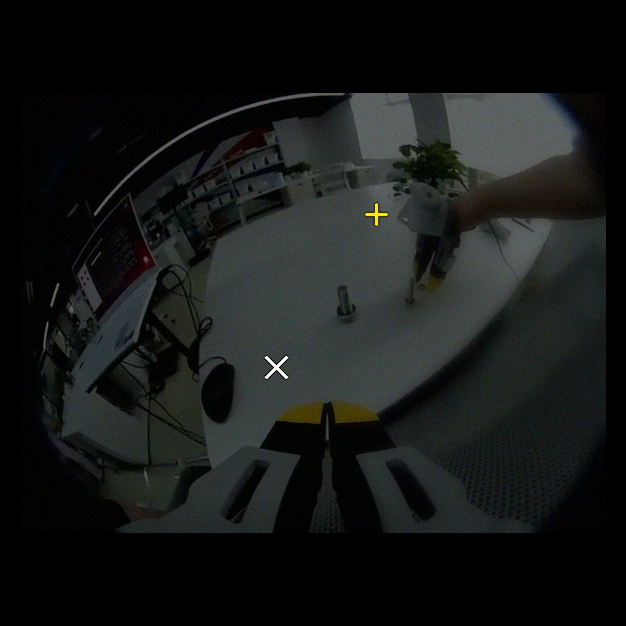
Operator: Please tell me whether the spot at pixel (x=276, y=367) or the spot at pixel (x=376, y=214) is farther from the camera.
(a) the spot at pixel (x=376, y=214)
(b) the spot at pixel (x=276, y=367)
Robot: a
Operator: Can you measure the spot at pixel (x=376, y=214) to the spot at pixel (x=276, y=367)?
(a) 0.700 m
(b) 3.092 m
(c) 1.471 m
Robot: a
